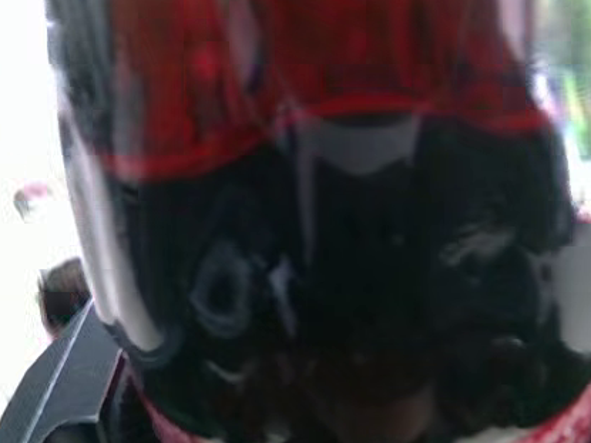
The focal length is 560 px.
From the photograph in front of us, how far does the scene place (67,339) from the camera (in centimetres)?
6.6

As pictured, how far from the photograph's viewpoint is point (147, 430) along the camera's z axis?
65 mm

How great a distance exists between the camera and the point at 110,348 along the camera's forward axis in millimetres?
66

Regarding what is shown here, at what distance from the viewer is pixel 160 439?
63 mm

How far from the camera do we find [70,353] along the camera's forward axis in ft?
0.209

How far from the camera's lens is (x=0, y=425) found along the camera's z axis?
0.057m

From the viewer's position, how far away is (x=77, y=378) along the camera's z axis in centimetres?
6.1

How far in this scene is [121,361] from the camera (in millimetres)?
65

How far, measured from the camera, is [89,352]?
0.212 feet
